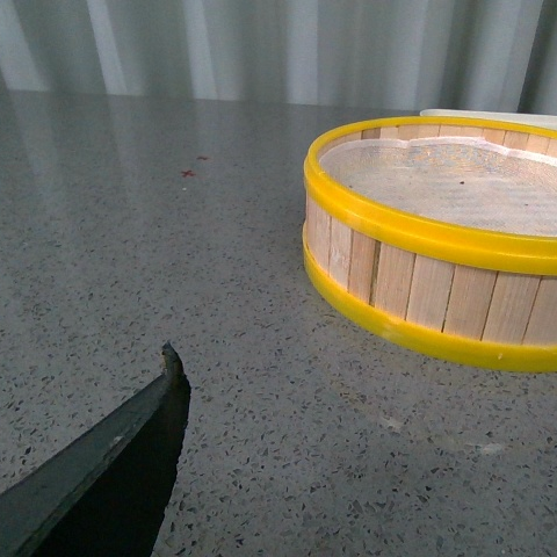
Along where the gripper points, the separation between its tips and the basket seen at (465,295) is 9.5 centimeters.
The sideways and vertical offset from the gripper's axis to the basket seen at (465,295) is 4.8 centimeters to the right and 3.5 centimeters down.
